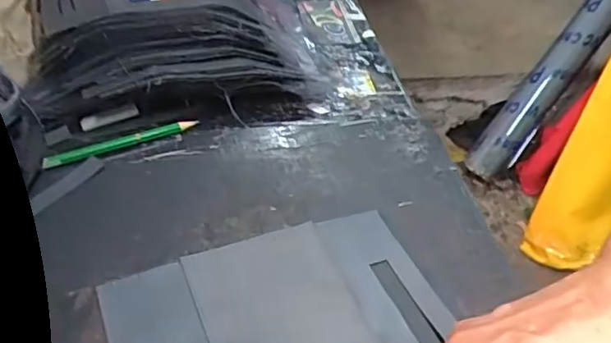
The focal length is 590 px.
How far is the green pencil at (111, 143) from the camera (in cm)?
42.5
